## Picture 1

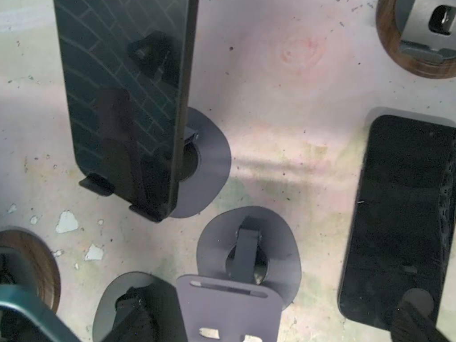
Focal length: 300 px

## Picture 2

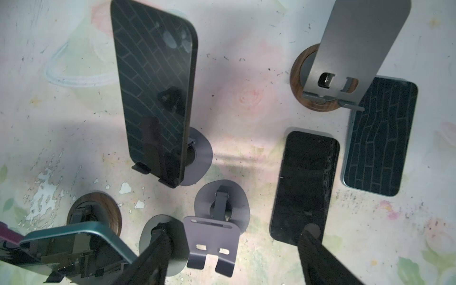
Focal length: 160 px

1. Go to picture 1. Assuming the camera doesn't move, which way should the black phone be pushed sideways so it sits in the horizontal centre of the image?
Left
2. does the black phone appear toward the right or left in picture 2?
Right
